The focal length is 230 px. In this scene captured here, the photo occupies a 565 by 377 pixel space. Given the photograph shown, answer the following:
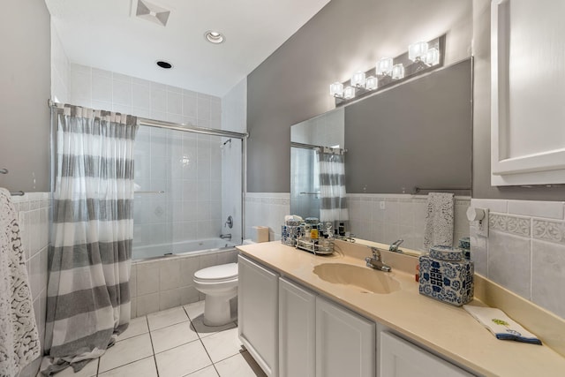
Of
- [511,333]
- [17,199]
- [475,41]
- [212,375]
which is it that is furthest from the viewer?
[212,375]

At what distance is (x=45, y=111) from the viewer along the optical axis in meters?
1.72

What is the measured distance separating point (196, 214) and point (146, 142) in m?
1.17

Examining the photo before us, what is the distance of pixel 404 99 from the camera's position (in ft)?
4.20

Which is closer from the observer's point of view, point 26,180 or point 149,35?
point 26,180

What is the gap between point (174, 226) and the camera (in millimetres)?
3127

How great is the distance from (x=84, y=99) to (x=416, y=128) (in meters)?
3.42

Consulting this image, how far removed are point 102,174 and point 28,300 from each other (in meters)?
1.37

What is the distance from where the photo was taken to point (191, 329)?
6.55 ft

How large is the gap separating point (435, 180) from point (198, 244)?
3.07 m

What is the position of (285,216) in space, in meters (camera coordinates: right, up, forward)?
(0.03, -0.25, 2.04)

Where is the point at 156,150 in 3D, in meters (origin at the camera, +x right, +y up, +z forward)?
(-1.66, 0.50, 3.00)

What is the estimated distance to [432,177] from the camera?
116cm

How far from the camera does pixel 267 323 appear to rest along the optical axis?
139cm

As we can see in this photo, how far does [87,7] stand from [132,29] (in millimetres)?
311

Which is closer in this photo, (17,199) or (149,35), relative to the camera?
(17,199)

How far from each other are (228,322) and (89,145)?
2013 millimetres

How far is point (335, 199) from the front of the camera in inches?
66.8

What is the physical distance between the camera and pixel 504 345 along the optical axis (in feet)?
2.10

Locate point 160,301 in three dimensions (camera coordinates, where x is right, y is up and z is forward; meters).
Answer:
(-1.24, -1.15, 2.31)

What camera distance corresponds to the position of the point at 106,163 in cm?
207

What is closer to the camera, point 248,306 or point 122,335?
point 248,306

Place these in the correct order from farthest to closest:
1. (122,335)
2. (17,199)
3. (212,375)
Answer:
(122,335), (212,375), (17,199)
